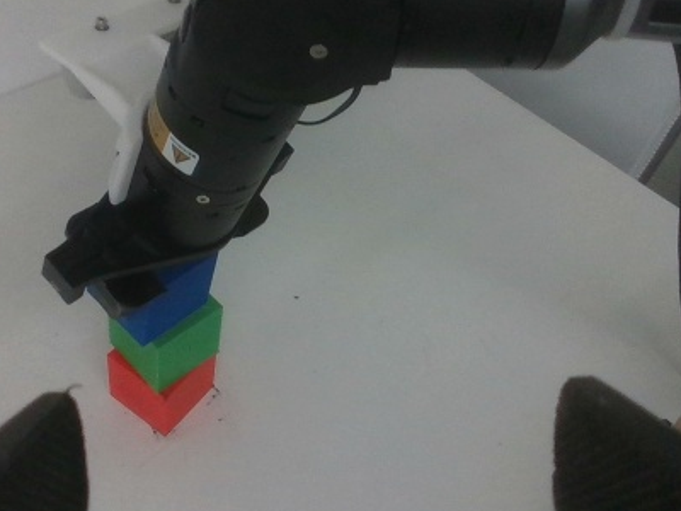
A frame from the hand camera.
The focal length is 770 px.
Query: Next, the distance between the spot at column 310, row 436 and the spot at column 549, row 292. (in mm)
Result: ~250 millimetres
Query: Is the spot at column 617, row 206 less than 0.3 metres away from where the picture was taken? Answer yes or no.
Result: no
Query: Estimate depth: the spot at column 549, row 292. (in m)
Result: ~0.659 metres
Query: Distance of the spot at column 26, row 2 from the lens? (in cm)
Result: ~66.1 centimetres
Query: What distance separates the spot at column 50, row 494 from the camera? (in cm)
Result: ~10.3 centimetres
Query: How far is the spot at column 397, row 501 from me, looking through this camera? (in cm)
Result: ~51.4 centimetres
